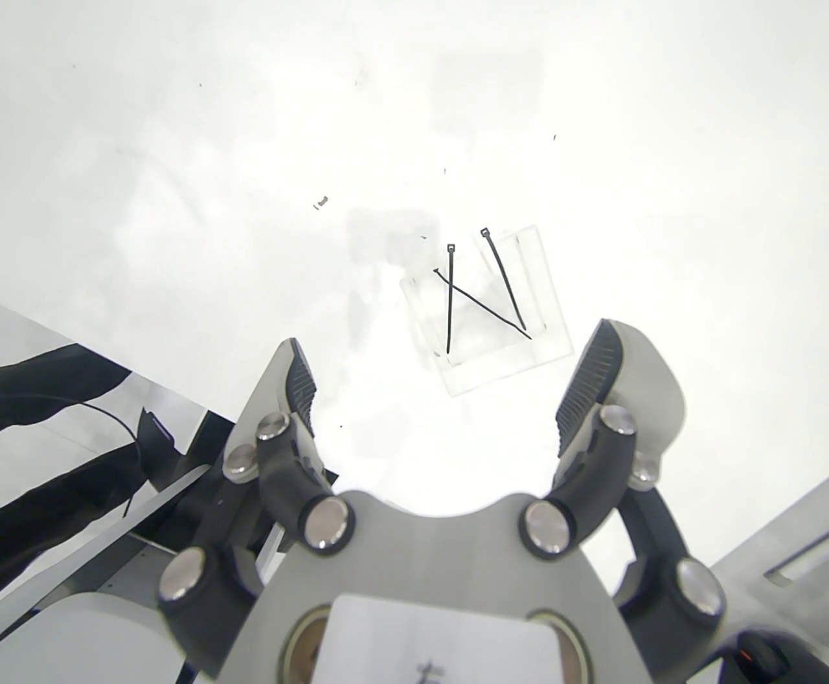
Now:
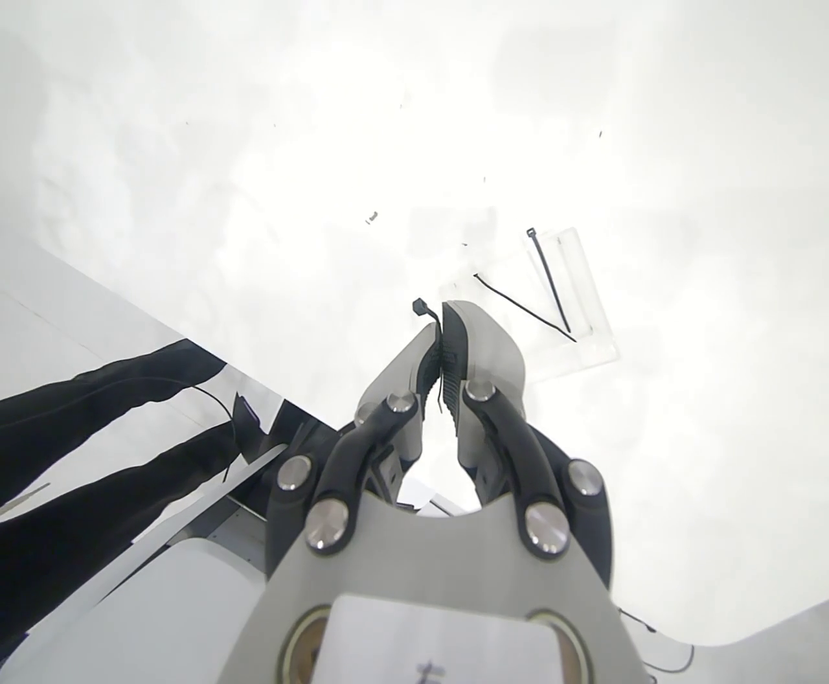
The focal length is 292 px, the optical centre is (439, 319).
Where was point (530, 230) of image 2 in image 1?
[483, 230]
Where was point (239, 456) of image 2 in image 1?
[146, 483]
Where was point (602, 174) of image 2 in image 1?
[555, 178]
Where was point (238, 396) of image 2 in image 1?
[145, 412]
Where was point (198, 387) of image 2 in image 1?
[89, 404]
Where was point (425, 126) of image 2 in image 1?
[382, 109]
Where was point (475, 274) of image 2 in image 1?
[435, 270]
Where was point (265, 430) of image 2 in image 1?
[182, 450]
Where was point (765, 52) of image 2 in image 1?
[691, 80]
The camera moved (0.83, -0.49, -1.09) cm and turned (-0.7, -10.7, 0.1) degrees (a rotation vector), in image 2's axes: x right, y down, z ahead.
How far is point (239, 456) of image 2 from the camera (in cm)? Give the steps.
Match in image 1: (146, 483)
Lens distortion: small
Without the rotation = (146, 483) rotated by (0.7, 10.7, -0.1) degrees = (241, 456)
Parallax in x = 241 - 239 = 2 px, too small to triangulate
Estimated depth: about 90.3 cm
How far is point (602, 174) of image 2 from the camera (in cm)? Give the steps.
Match in image 1: (555, 178)
Lens distortion: small
Without the rotation = (555, 178) rotated by (0.7, 10.7, -0.1) degrees = (625, 159)
Parallax in x = 625 - 602 = 23 px
Pixels from centre = 625 - 439 = 186 px
Depth = (focal length * move right - pixels from centre * move ahead) / parallax = (292 * 0.83 - 186 * (-1.09)) / 23 = (242.36 - (-202.74)) / 23 = 445.1 / 23 = 19.4 cm
